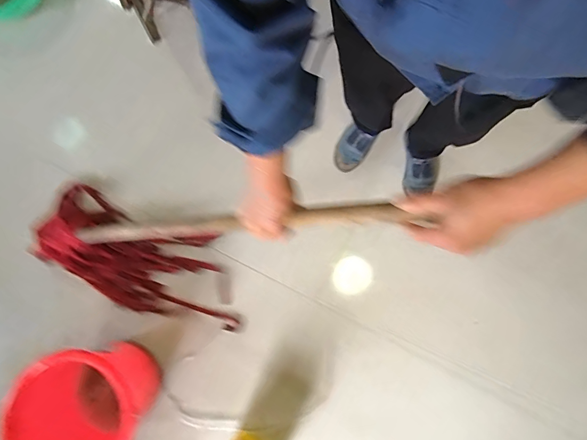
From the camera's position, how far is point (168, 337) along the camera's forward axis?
3.937 feet

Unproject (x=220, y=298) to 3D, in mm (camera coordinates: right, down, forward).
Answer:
(-218, 229, 1213)

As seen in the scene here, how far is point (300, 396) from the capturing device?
3.953 feet

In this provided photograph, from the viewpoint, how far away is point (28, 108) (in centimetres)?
138.6

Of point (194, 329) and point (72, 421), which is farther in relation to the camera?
point (194, 329)

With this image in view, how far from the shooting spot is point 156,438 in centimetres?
119.6

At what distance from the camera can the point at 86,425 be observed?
40.83 inches

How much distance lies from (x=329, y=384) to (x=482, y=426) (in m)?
0.457

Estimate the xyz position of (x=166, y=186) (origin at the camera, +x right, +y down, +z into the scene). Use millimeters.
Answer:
(-373, -103, 1160)

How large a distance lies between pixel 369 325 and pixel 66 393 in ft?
2.794

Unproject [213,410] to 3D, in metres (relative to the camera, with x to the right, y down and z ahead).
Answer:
(-0.224, 0.535, 1.183)

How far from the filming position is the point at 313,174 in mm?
1241

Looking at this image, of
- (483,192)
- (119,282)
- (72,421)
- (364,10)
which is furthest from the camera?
(119,282)

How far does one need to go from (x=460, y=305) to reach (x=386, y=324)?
0.246 meters

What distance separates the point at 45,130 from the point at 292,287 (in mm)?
1086

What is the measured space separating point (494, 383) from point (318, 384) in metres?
0.540

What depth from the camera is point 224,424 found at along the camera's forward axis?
3.843ft

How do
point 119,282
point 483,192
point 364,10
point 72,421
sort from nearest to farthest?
point 364,10
point 483,192
point 72,421
point 119,282

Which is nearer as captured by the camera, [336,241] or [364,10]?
[364,10]

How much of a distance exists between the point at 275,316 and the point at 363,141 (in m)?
0.601

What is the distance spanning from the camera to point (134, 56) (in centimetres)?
150.7

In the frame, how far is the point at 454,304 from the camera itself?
125.0cm
